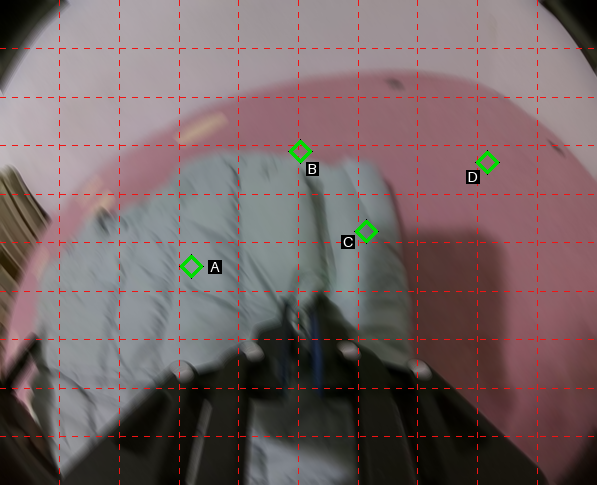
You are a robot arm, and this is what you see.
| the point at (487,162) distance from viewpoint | 16 centimeters |
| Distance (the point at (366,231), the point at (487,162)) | 17 centimeters |
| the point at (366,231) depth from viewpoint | 13 centimeters |
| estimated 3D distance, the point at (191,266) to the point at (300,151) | 15 centimeters |
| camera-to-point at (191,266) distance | 14 centimeters |
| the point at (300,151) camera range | 21 centimeters |
